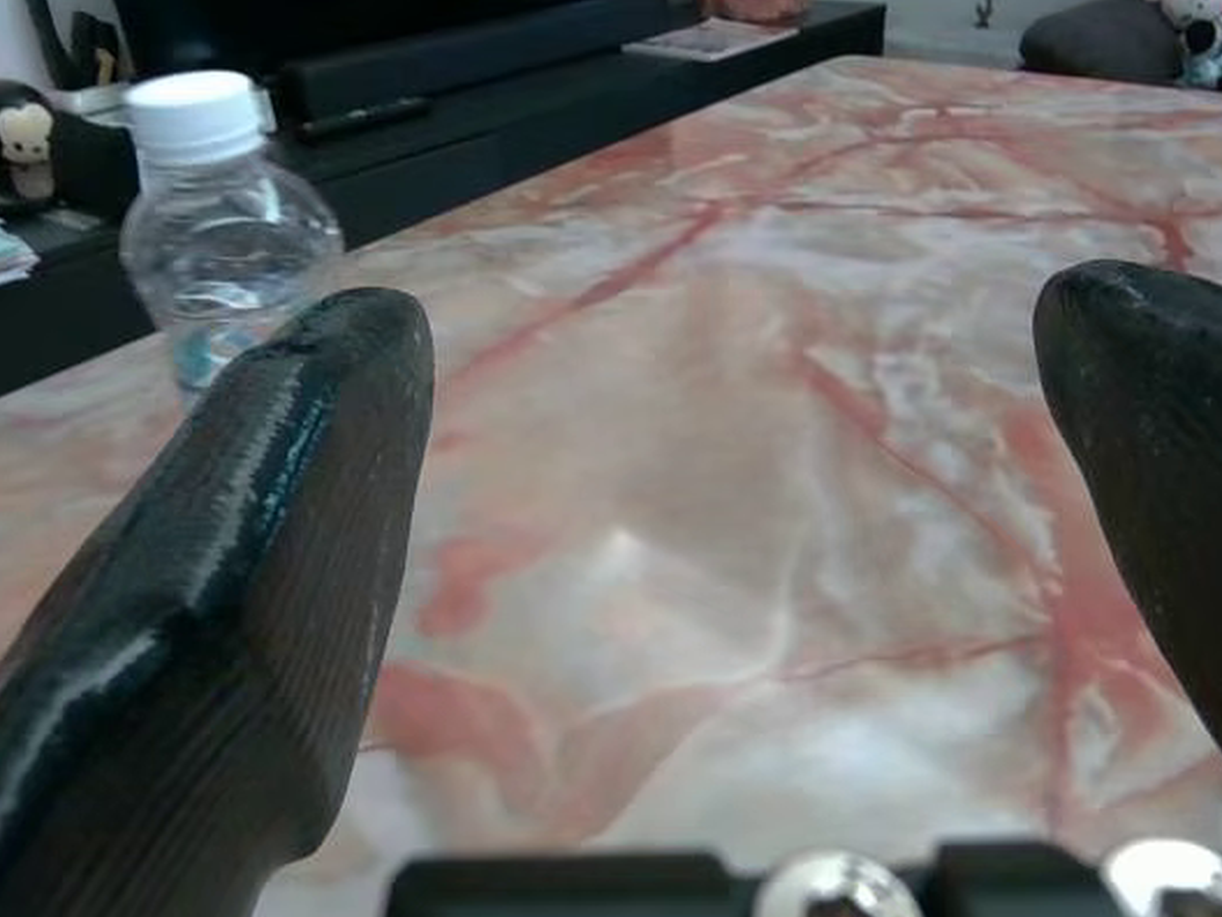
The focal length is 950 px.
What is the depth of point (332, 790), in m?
0.075
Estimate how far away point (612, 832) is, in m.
0.196
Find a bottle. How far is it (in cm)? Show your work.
Pixel: (214, 216)
Opposite edges: (124, 263), (305, 181)
Span in pixels = sqrt((305 - 124)^2 + (263 - 181)^2) = 199 px
Real span: about 4.7 cm
Distance = focal length * real span / span in pixels = 950 * 4.7 / 199 = 22.4 cm
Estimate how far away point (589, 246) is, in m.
0.467
